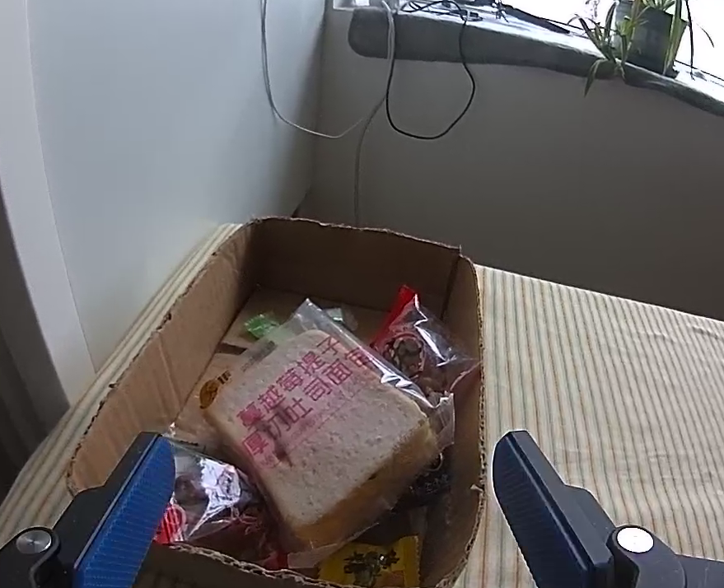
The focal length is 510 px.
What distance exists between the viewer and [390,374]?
0.241 metres

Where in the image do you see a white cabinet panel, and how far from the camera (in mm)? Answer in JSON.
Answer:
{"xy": [147, 86], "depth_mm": 317}

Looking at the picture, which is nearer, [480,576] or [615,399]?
[480,576]

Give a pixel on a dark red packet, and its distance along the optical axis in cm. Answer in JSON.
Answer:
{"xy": [212, 497], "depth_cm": 19.2}

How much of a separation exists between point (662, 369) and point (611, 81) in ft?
1.720

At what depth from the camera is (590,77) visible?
0.668m

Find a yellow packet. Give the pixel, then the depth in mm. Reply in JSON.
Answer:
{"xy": [373, 563], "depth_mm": 211}

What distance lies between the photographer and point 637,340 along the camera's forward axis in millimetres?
407

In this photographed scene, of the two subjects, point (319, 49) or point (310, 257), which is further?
point (319, 49)

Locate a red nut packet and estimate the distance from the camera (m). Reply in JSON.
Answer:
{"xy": [418, 341], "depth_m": 0.293}

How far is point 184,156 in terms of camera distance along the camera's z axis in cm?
40.3

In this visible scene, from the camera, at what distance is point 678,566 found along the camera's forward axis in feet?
0.201

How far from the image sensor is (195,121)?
408mm

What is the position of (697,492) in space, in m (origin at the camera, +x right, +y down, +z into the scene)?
(0.233, 0.134, 0.274)

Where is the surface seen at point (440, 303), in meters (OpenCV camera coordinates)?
(0.060, 0.007, 0.388)

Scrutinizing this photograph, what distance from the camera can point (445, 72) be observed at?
2.418ft

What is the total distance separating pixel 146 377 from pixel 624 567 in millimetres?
242

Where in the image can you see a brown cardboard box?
(468,349)

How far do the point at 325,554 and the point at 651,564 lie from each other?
15.7 centimetres

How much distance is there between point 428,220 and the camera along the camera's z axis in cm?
87.2

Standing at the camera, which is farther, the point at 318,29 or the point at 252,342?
the point at 318,29

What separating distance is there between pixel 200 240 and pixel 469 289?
0.270m
